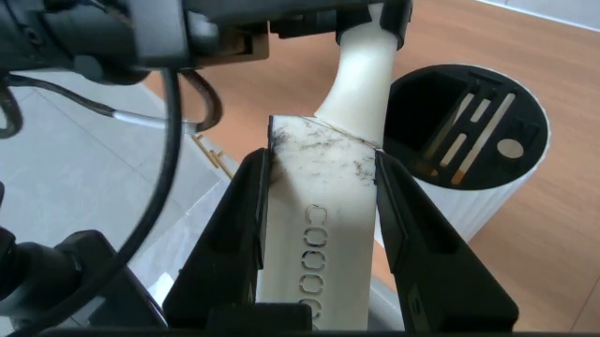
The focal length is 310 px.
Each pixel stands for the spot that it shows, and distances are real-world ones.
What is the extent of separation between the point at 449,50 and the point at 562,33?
0.673 feet

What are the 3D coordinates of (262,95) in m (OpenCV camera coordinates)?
(-0.080, -0.154, 0.662)

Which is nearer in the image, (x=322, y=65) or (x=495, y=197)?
(x=495, y=197)

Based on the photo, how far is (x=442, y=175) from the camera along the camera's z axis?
0.257 meters

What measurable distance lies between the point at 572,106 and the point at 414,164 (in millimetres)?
435

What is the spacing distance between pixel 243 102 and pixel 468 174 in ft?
1.671

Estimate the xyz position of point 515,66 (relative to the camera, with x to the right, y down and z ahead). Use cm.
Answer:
(40.5, -18.9, 57.1)

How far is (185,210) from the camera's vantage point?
137.3 cm

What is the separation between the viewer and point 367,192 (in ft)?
0.444

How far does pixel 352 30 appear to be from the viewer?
0.143m

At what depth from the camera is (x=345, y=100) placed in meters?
0.141

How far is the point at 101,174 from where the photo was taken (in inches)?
41.84

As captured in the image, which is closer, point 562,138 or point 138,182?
point 562,138

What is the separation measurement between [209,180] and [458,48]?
3.680 ft

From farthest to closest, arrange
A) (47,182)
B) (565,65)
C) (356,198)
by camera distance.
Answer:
1. (47,182)
2. (565,65)
3. (356,198)

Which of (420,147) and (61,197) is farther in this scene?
(61,197)

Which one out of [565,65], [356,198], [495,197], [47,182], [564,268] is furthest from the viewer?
[47,182]

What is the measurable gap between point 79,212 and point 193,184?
42.2 centimetres

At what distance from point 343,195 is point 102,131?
108.3 centimetres

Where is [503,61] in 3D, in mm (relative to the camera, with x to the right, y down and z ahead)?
(392, -204, 583)

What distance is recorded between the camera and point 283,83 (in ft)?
2.194

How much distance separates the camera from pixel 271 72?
697 mm

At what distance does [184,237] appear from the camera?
1348mm
